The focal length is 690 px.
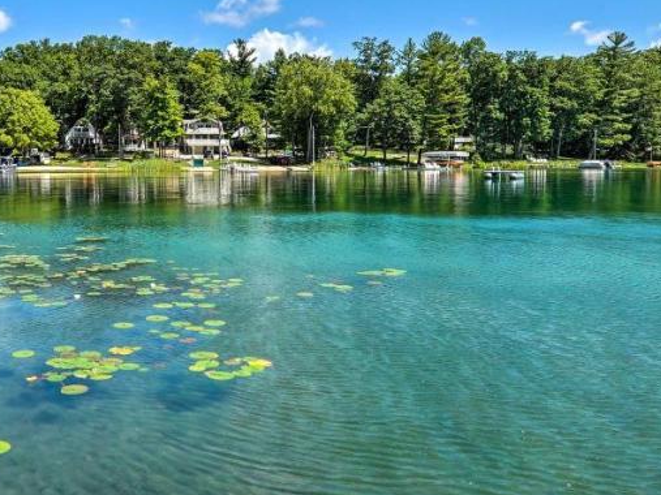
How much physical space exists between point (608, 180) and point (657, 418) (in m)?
72.6

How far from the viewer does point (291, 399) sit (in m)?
9.29

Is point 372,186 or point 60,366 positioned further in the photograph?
point 372,186

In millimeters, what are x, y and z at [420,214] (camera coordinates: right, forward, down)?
(4174, 37744, -1816)

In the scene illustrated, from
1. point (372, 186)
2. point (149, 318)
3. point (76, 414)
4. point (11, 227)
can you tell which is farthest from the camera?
point (372, 186)

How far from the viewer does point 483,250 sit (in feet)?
80.2

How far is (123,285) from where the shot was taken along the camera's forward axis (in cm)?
1564

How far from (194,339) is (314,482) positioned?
5.09 metres

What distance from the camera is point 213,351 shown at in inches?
435

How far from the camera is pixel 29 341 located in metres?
10.7

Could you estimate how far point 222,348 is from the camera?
36.8 ft

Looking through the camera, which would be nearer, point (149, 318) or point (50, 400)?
point (50, 400)

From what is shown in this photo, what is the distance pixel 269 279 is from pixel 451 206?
1057 inches

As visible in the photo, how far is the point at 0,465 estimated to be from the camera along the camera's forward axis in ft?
21.3

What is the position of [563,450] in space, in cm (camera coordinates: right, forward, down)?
(233, 845, 212)

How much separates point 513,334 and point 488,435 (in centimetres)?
507

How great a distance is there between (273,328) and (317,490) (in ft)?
19.3

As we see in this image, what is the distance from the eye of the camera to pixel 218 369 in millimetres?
10158

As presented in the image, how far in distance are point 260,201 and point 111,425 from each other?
124 ft

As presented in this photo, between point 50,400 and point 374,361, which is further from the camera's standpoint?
point 374,361

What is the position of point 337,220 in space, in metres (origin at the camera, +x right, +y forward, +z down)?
(-0.02, 33.23, -1.29)

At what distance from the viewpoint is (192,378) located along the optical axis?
9688mm

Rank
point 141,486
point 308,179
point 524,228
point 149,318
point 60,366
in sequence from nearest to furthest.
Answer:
point 141,486, point 60,366, point 149,318, point 524,228, point 308,179
